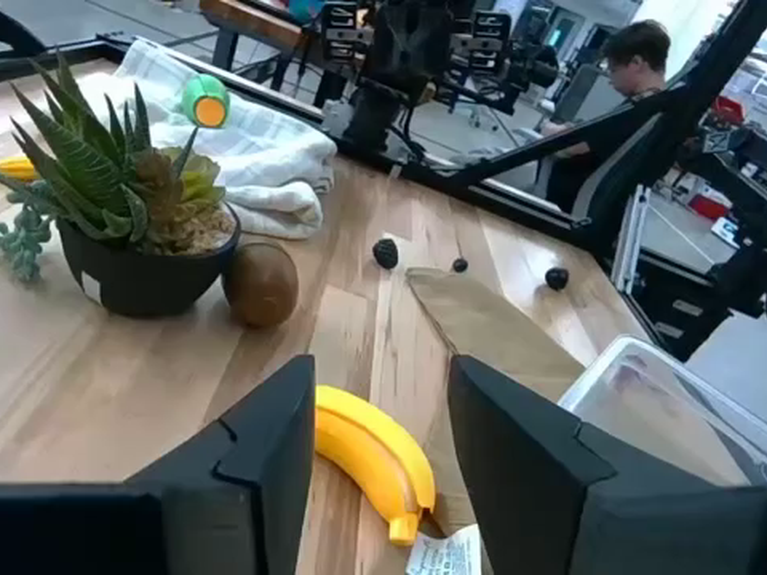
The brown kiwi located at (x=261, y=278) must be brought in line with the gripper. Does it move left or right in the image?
right
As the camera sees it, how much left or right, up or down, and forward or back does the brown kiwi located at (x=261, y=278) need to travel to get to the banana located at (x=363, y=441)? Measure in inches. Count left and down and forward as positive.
(-2.4, 3.2, -2.3)
